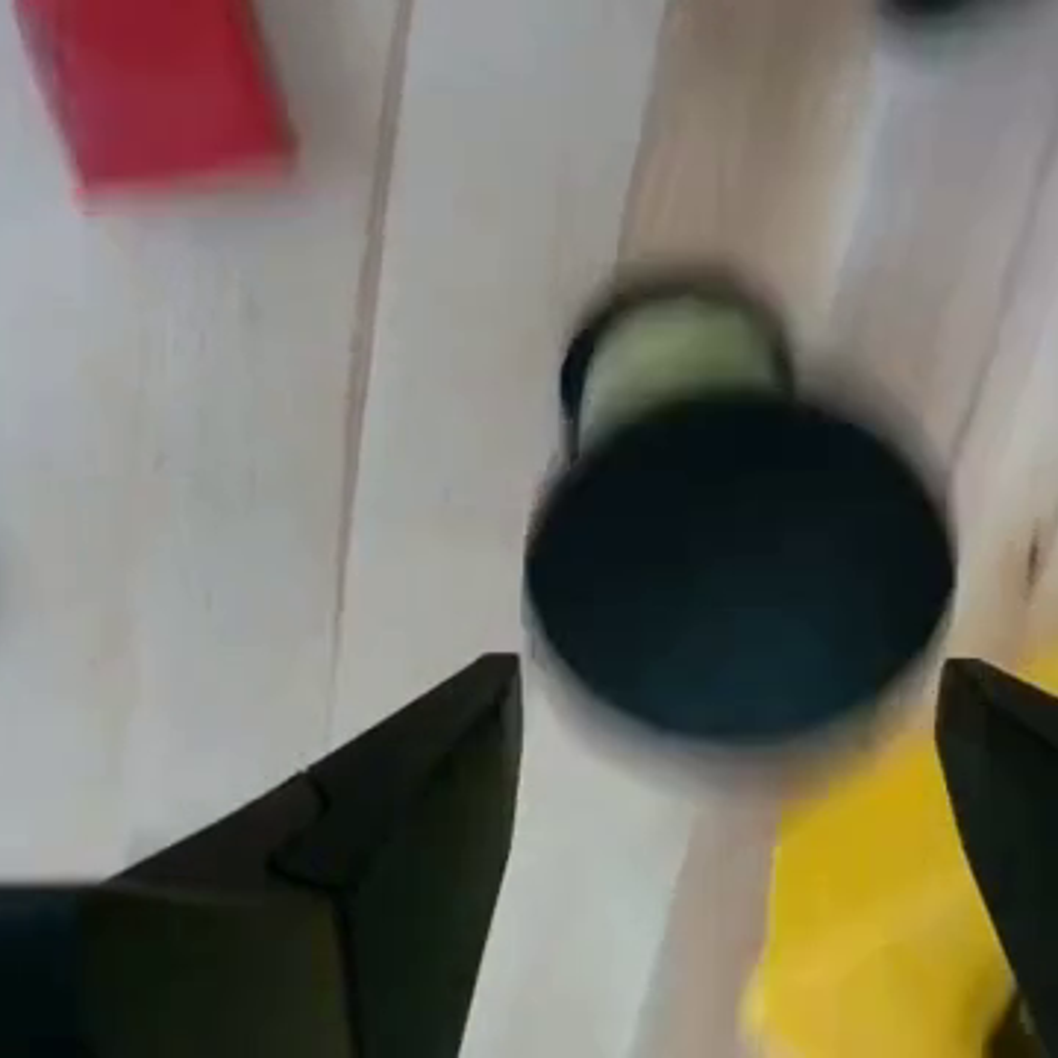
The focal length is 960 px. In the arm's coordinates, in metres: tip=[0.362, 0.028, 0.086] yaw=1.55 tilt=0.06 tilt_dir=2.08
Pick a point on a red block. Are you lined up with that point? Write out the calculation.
Red block: pixel (148, 63)
Going straight down, the gripper lands at: (735, 697)
Offset right in the picture ~ -0.088 m
Offset up in the picture ~ 0.075 m
Picture right, in the arm's axes = (cos(yaw), sin(yaw)) = (cos(1.55), sin(1.55)) = (0.021, 1.000)
Picture up, in the arm's axes = (-sin(yaw), cos(yaw)) = (-1.000, 0.021)
Move = offset right * picture right + offset up * picture up = -0.088 * (0.021, 1.000) + 0.075 * (-1.000, 0.021) = (-0.077, -0.086) m
Target = tip + move = (0.362, 0.028) + (-0.077, -0.086) = (0.285, -0.058) m
Distance to move = sqrt((-0.077)**2 + (-0.086)**2) = 0.115 m
Lined up (within 0.02 m)? 0.115 >= 0.02, so no
